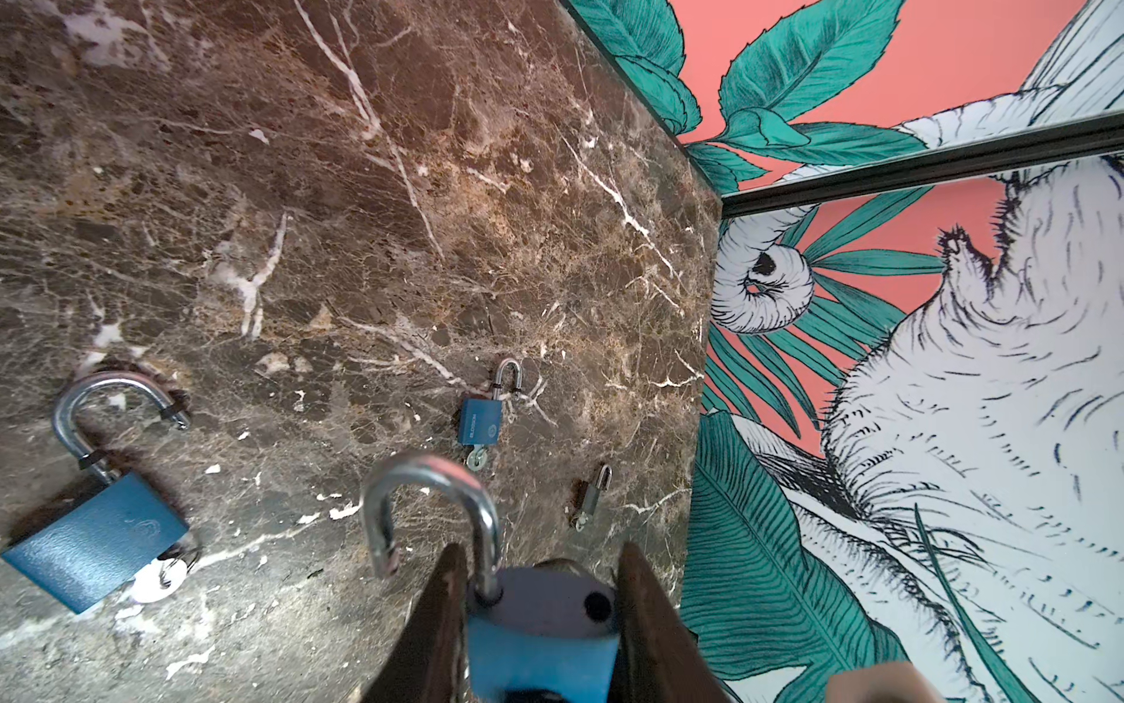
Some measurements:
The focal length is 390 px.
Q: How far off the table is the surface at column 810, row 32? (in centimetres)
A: about 17.3 centimeters
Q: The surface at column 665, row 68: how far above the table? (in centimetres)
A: about 2.1 centimeters
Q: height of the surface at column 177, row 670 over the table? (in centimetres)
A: about 0.0 centimeters
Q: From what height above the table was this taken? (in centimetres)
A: about 28.0 centimeters
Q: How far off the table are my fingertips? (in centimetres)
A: about 21.6 centimeters
